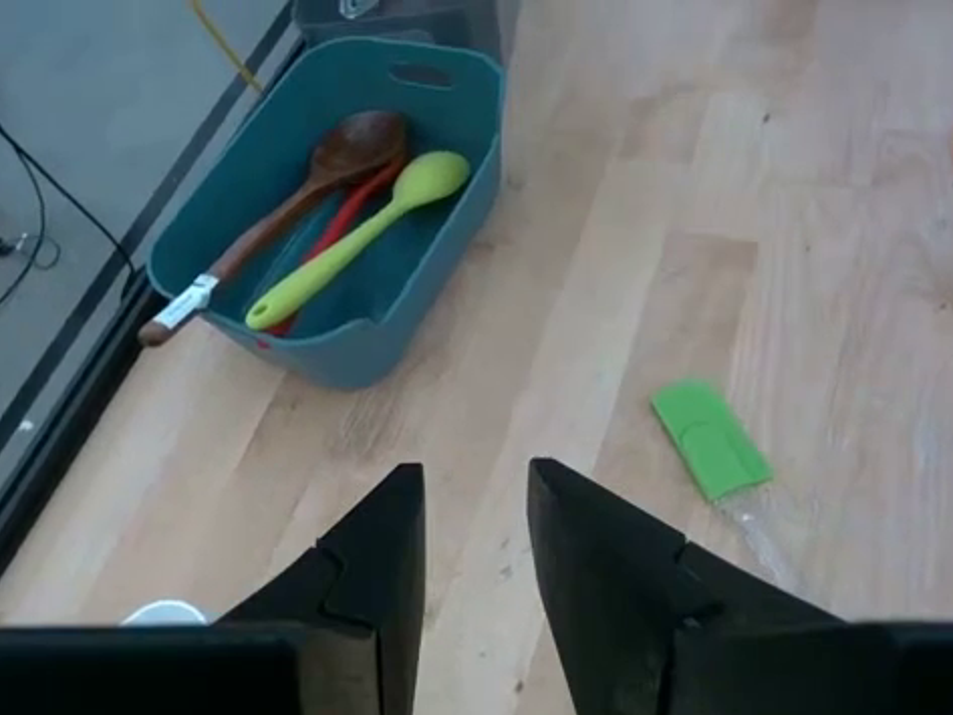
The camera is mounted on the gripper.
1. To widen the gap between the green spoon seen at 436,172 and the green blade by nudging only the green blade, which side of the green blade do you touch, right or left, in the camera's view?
left
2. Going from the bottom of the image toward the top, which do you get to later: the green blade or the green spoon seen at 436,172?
the green spoon
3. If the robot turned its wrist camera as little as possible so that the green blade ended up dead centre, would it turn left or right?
right
